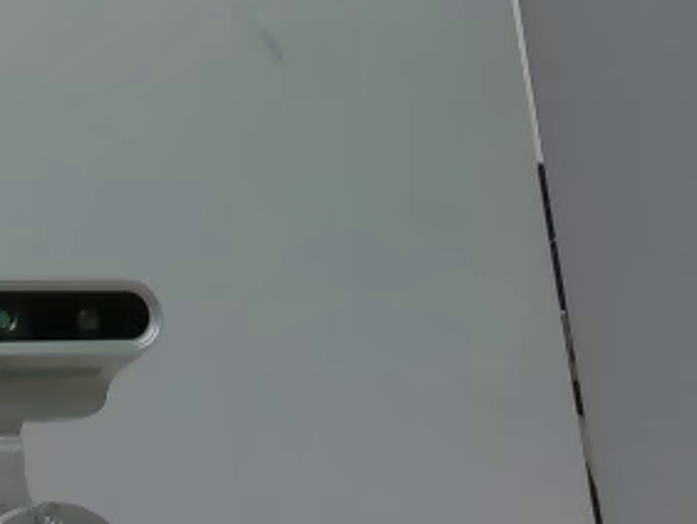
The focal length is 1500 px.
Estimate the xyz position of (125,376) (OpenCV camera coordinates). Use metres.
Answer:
(-0.138, 0.071, 0.928)

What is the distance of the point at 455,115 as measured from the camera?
99.5 cm

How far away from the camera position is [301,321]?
3.164ft

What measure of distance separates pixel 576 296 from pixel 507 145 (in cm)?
10.8

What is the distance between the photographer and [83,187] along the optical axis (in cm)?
91.8

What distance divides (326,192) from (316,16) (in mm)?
115

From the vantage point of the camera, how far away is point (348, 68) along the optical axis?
972 millimetres

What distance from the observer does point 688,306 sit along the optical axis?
0.886 meters

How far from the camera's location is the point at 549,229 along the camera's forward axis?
3.340ft

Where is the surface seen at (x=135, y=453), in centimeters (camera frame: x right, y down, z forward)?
(-13.2, 11.8, 93.1)

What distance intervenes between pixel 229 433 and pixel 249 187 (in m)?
0.155

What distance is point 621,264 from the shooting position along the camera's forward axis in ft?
3.101

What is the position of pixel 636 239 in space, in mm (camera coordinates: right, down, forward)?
(172, -14, 925)

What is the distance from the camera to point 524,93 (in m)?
1.010

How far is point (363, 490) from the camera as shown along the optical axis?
978 mm

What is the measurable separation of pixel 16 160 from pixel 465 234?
0.978 ft

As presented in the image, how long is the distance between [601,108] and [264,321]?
24.7 cm

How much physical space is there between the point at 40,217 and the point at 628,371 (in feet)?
1.229
